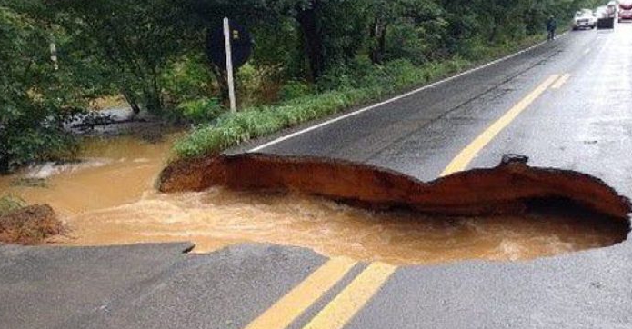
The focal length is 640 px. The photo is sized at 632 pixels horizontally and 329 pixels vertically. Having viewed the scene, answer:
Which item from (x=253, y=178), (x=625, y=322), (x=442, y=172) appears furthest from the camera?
(x=253, y=178)

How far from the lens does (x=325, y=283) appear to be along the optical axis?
3862 mm

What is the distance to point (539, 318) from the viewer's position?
11.0 ft

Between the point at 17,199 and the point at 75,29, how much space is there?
7072 mm

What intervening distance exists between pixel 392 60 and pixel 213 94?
594cm

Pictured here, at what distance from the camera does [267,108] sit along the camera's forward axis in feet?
37.6

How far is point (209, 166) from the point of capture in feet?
26.7

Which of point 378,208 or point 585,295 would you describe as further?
point 378,208

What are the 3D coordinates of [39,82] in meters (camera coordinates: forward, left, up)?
(11.08, 4.93, 1.47)

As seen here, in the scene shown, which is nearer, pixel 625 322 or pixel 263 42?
pixel 625 322

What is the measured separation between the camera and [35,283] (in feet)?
13.6

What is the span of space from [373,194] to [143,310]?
3.71 metres

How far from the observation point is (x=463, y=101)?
12.3 meters

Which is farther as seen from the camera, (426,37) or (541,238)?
(426,37)

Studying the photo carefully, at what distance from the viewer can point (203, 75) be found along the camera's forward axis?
16241 mm

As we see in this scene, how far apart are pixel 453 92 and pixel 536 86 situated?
1.70 meters

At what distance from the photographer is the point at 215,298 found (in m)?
3.70

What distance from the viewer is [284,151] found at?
8.01 metres

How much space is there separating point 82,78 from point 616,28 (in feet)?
161

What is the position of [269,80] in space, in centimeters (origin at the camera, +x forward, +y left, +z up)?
(1789, 131, 236)

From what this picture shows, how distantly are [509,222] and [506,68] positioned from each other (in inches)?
588

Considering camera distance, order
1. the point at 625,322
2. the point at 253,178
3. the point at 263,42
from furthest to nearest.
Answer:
the point at 263,42
the point at 253,178
the point at 625,322

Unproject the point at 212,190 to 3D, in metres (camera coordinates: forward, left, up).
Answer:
(7.90, 1.30, -0.32)
